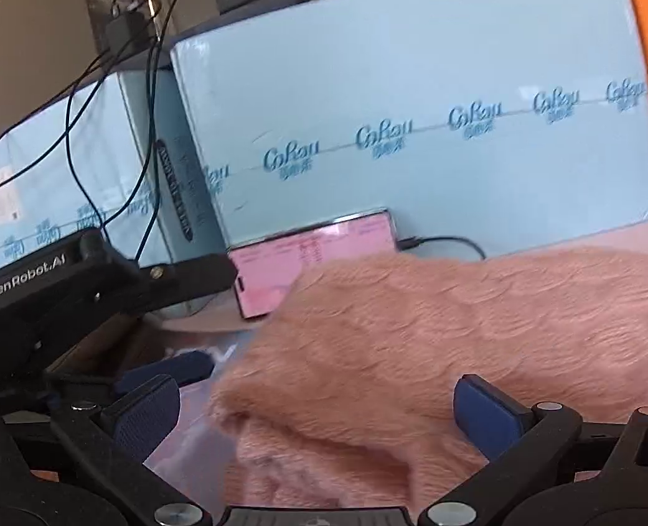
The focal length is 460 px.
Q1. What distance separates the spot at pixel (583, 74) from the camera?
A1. 0.370 metres, roughly.

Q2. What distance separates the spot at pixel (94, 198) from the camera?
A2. 0.459 metres, roughly.

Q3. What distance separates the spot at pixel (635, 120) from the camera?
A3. 0.380 metres, roughly.

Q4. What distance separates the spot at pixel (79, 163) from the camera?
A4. 0.448 metres, roughly.

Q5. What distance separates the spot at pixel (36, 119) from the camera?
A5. 0.440 metres, roughly.

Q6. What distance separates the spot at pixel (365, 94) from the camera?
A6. 0.388 metres, roughly.

